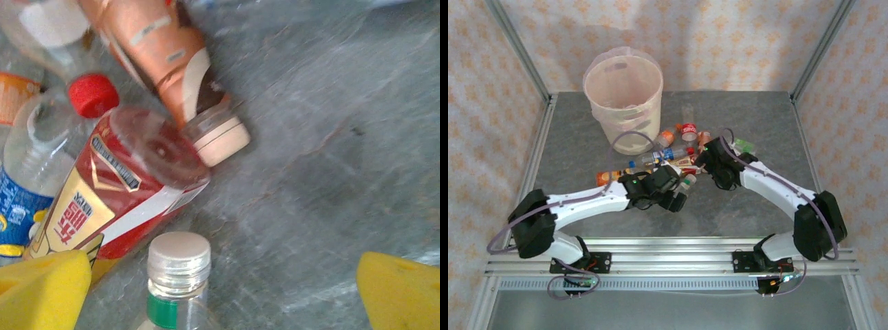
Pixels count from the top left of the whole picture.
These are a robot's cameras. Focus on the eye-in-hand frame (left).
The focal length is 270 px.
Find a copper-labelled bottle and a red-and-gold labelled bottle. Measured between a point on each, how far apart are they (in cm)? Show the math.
Copper-labelled bottle: pixel (165, 55), depth ≈ 14.5 cm
Red-and-gold labelled bottle: pixel (117, 200), depth ≈ 14.5 cm
Gap in the image plane ≈ 8.3 cm
Depth gap = 14.5 - 14.5 = 0.0 cm
Distance = sqrt(gap in the image plane^2 + depth gap^2) = sqrt(8.3^2 + 0.0^2) = 8.3 cm
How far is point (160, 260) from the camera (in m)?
0.162
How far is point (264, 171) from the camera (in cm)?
17.8
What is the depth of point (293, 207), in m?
0.173
